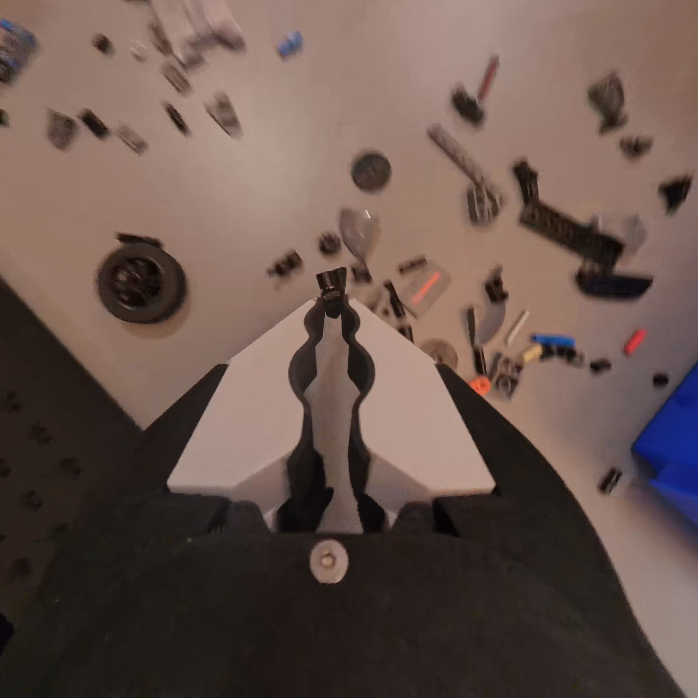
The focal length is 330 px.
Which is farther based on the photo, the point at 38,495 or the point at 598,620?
the point at 38,495

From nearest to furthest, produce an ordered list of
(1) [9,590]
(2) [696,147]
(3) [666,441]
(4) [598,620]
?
(4) [598,620]
(1) [9,590]
(3) [666,441]
(2) [696,147]

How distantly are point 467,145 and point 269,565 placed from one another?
0.769 ft

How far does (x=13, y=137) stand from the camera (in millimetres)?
172

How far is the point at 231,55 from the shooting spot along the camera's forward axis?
185 mm

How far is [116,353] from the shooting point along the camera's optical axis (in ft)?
0.592

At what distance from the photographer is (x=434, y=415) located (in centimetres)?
8.1

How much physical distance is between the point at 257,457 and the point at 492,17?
0.943ft

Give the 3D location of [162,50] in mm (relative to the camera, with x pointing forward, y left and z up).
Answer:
(179, 109, 174)

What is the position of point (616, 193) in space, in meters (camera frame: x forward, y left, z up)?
(0.213, -0.168, 0.098)

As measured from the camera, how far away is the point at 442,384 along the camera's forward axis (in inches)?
3.54

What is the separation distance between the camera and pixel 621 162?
213 millimetres

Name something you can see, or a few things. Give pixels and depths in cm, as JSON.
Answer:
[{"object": "black tyre", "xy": [141, 279], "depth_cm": 16.8}, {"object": "table", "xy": [279, 129], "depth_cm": 18.9}]

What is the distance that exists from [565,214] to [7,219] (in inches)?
12.72

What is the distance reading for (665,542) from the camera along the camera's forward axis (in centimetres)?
21.8

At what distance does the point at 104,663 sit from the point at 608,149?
0.306 meters

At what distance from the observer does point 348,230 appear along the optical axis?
192mm

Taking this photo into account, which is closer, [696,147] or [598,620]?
[598,620]
